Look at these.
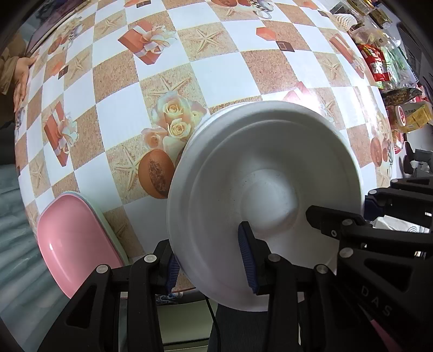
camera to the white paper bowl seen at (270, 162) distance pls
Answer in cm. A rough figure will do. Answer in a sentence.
From where the picture was taken, the white paper bowl seen at (270, 162) is about 13cm away.
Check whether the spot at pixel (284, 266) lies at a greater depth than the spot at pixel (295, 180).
No.
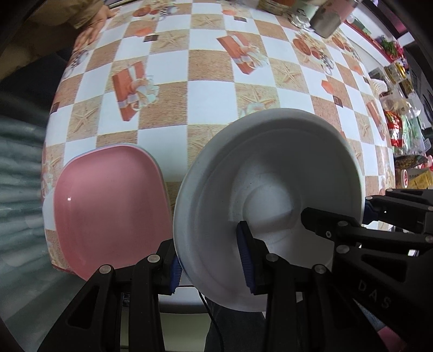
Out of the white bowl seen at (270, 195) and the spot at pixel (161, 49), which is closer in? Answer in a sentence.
Depth-wise, of the white bowl seen at (270, 195) and the spot at pixel (161, 49), the nearer is the white bowl seen at (270, 195).
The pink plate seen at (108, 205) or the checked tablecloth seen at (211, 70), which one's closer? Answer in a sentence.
Of the checked tablecloth seen at (211, 70) and the pink plate seen at (108, 205), the one in front from the camera's view is the pink plate.
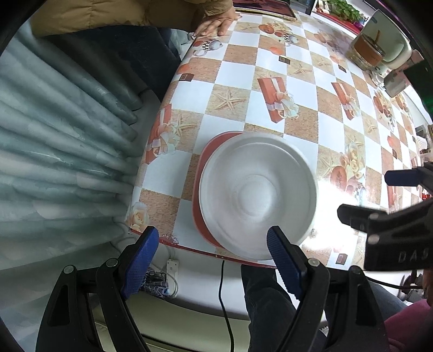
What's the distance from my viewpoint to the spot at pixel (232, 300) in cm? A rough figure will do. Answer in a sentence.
The spot at pixel (232, 300) has a depth from the camera of 71cm.
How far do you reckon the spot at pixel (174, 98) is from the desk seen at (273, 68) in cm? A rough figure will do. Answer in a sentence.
The straight-line distance between the spot at pixel (174, 98) and the desk seen at (273, 68) is 20cm.
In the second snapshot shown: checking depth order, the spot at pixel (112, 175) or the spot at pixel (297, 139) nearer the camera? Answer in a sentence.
Comparing how far the spot at pixel (112, 175) and the spot at pixel (297, 139) are from the camera, the nearer is the spot at pixel (297, 139).
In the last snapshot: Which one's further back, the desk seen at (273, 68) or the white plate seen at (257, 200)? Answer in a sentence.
Given the desk seen at (273, 68) and the white plate seen at (257, 200), the farther one from the lens is the desk.
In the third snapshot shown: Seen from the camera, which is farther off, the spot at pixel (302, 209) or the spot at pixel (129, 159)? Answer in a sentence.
For the spot at pixel (302, 209) versus the spot at pixel (129, 159), the deeper object is the spot at pixel (129, 159).
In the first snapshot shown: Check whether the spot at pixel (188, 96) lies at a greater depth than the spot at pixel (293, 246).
Yes.
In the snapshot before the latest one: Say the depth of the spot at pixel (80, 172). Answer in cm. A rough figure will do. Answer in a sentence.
The distance from the camera to the spot at pixel (80, 172) comes out to 15cm.
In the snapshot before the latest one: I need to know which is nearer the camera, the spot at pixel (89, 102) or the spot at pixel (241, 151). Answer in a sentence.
From the camera's viewpoint, the closer of the spot at pixel (89, 102) and the spot at pixel (241, 151) is the spot at pixel (241, 151).
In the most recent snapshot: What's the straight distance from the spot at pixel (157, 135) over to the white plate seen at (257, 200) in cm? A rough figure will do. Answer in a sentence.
Measured point to point, the spot at pixel (157, 135) and the white plate seen at (257, 200) are 18cm apart.
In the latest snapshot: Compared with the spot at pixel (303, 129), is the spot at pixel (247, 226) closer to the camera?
Yes.
